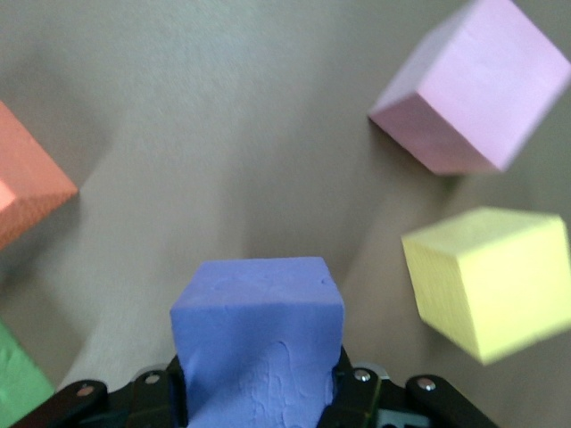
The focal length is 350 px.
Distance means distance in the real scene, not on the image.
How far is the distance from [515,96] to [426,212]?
8.8 centimetres

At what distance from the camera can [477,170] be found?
0.18m

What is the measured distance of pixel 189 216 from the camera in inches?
8.14

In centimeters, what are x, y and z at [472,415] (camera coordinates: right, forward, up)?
(5.0, 9.3, -5.4)

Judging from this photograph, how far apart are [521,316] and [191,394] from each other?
0.557 ft

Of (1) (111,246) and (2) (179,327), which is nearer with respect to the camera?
(2) (179,327)

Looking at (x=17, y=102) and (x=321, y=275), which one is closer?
(x=321, y=275)

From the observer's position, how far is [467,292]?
0.18m

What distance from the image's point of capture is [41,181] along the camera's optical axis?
0.550 ft

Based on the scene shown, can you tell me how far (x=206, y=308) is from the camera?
116 millimetres

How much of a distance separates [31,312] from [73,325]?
0.079 feet

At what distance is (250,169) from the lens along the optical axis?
208 mm

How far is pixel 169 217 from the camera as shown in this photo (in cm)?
20.5

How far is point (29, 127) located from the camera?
0.620 feet

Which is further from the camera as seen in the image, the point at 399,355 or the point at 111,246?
the point at 399,355

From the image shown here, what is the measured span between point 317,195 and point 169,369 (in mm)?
131

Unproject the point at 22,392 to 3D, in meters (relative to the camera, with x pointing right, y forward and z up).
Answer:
(-0.146, 0.189, -0.098)

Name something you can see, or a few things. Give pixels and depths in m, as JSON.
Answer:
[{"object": "purple block", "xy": [257, 343], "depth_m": 0.119}]
